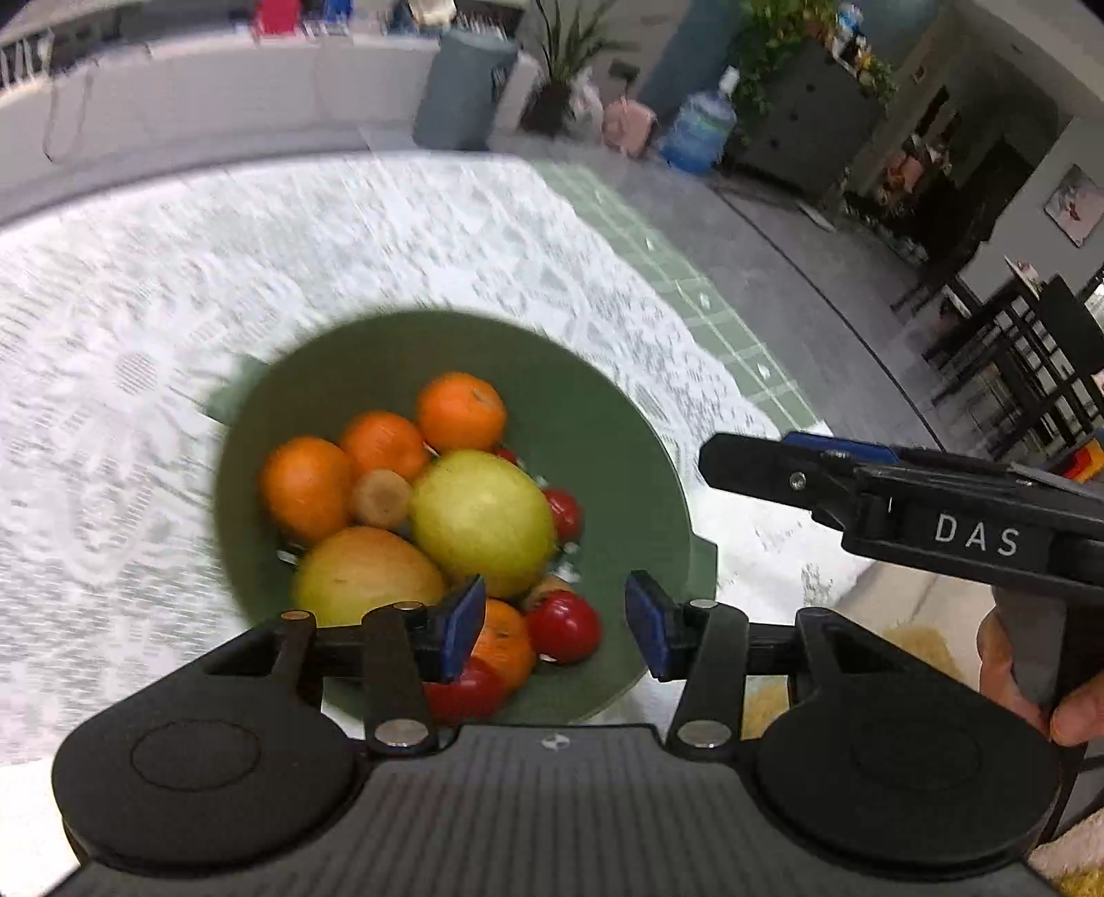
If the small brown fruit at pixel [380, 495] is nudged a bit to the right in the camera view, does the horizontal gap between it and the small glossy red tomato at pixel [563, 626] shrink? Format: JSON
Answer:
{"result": "yes"}
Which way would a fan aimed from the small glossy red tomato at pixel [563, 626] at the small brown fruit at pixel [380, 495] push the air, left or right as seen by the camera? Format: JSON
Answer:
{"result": "left"}
